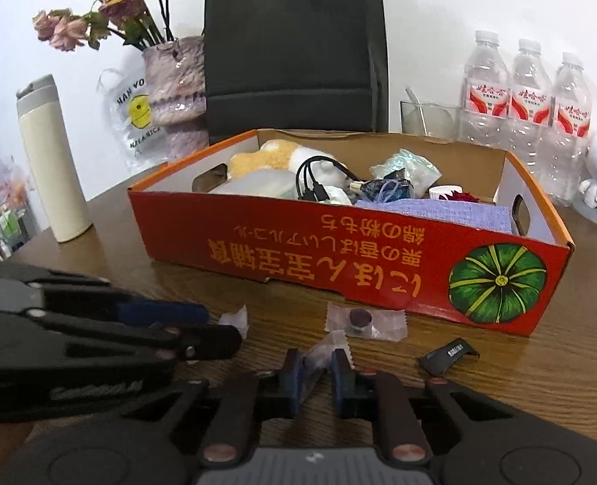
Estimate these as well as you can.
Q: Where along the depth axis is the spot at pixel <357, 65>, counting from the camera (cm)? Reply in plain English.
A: From the viewpoint of this photo, the spot at pixel <357, 65> is 34cm away.
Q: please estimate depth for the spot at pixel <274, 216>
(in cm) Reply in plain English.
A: Along the camera's viewing axis, the spot at pixel <274, 216> is 20cm out.
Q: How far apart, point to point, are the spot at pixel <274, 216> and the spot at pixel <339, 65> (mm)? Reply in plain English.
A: Between the spot at pixel <274, 216> and the spot at pixel <339, 65>, the distance is 259mm.
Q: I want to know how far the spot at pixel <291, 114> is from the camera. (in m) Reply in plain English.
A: In this image, the depth of the spot at pixel <291, 114> is roughly 0.41m.
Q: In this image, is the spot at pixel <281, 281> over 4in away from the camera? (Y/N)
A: Y.
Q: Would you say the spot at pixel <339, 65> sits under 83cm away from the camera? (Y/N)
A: Y.
